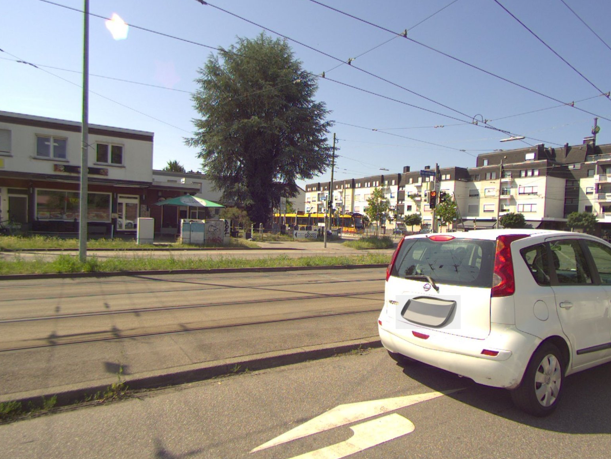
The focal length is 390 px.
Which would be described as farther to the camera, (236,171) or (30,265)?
(236,171)

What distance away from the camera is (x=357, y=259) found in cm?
1438

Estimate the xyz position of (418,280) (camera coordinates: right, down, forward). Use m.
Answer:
(1.09, 0.48, 3.83)

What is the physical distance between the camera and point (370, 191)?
259 feet

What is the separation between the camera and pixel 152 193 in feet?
96.8

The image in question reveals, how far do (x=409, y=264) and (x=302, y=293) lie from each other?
4.22 m

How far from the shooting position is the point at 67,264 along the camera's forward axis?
9197 mm

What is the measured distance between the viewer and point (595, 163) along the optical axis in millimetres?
62770

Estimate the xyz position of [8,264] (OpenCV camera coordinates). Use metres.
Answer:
(-7.00, 0.79, 8.83)

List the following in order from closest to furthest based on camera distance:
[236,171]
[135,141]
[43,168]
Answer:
[43,168] → [135,141] → [236,171]

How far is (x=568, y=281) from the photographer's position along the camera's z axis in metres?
3.82

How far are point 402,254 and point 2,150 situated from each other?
85.7 ft

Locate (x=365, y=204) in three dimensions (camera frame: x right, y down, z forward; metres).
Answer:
(12.06, -4.82, 78.77)

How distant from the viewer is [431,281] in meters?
3.69

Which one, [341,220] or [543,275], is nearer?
[543,275]

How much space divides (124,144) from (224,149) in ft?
37.9

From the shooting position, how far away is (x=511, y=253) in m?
3.39

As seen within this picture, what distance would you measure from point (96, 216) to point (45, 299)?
73.4 feet

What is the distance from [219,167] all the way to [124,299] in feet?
101

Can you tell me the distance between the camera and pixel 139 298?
6.90 meters

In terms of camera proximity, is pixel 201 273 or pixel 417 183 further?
pixel 417 183

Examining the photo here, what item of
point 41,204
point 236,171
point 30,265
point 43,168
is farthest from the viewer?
point 236,171

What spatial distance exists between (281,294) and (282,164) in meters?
29.3
